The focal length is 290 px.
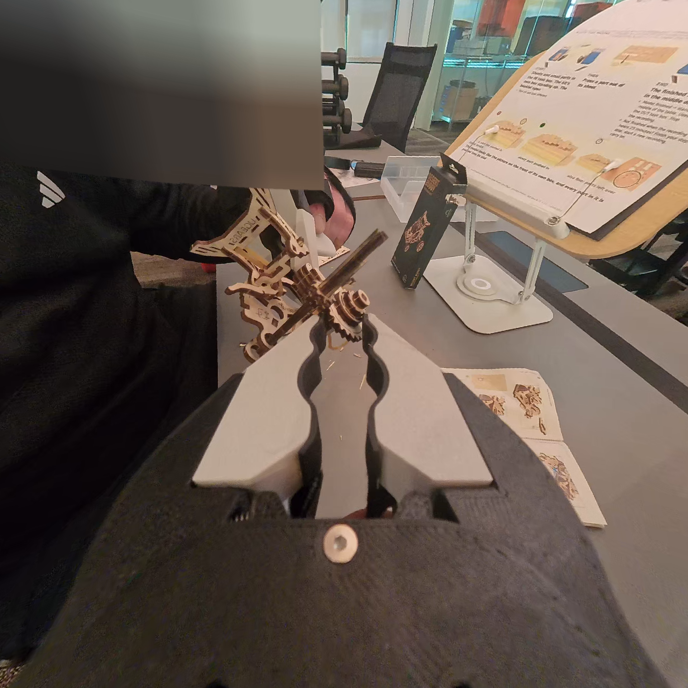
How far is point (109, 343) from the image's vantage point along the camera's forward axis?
0.277 metres

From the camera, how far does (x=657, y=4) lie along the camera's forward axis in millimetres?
394

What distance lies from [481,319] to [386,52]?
6.073ft

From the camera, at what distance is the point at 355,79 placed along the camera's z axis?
4283 millimetres

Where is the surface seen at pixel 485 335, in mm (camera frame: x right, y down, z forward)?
(224, -13, 459)

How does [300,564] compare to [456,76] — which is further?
[456,76]

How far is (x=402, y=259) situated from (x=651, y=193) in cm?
32.3

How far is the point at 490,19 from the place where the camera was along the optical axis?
150.06 inches

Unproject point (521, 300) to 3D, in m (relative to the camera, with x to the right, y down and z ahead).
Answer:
(0.306, -0.076, 0.498)

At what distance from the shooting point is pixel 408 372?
95 millimetres

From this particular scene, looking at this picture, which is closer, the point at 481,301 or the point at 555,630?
the point at 555,630

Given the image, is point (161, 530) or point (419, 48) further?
point (419, 48)

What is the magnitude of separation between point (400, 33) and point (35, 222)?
581.5cm

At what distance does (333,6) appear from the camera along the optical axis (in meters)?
3.739

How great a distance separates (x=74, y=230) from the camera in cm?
26.1

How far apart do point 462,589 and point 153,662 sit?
0.144 ft

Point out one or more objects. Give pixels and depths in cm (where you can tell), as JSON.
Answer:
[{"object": "clear tray", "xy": [405, 186]}, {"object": "dark slatted strip", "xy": [346, 260]}, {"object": "open booklet", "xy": [521, 428]}, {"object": "dark box", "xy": [428, 230], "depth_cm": 47.1}, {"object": "white stand", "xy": [495, 297], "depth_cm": 51.7}, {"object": "instruction board", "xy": [595, 111], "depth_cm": 36.7}]

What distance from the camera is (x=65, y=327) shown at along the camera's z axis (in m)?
0.247
